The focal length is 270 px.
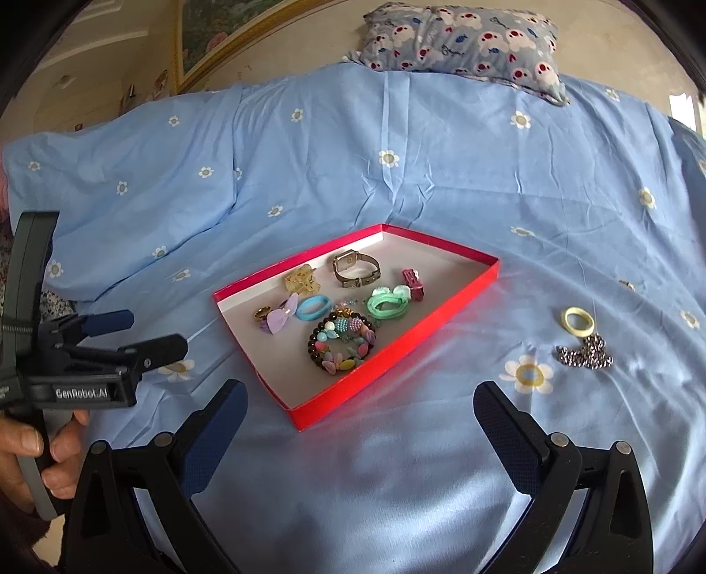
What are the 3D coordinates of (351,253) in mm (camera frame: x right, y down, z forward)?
(-10, -65, 354)

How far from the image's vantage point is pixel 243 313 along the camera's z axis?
0.982 feet

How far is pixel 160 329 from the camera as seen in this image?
0.923 feet

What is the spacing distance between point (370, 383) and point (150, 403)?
0.647 feet

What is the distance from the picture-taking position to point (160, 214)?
23.72 inches

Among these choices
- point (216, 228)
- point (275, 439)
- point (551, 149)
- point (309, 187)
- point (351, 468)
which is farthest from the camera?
point (216, 228)

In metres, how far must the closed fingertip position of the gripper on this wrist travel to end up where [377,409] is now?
0.060

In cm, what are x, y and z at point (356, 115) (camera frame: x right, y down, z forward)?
(-0.7, -44.9, 54.1)

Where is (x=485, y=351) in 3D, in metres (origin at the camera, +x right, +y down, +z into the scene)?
(0.107, 0.041, 0.210)

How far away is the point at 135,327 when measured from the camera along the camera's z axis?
32.9 cm

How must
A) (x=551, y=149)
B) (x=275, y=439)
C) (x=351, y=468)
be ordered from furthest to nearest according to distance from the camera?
(x=551, y=149)
(x=275, y=439)
(x=351, y=468)

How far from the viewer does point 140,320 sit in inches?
13.54

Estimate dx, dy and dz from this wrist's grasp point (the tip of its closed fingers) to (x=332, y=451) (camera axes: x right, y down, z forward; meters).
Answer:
(-0.018, 0.055, 0.020)

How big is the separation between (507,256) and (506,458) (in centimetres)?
30.4

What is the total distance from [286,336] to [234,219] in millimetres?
615

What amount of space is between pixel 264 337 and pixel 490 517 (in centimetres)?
24.4

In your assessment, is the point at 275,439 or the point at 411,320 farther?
the point at 411,320

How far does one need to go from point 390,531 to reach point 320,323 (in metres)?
0.191

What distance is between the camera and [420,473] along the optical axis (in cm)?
12.6

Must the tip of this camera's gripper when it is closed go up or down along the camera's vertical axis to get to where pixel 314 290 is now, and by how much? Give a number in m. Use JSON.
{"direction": "up", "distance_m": 0.051}

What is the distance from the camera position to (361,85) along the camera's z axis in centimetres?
52.2

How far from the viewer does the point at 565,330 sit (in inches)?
8.20

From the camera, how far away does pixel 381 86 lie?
1.672 ft

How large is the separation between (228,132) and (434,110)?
70.0cm

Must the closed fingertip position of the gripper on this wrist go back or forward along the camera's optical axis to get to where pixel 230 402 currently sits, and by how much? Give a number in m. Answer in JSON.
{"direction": "back", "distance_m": 0.042}

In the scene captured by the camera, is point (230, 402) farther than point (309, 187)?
No

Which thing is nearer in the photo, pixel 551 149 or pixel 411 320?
pixel 411 320
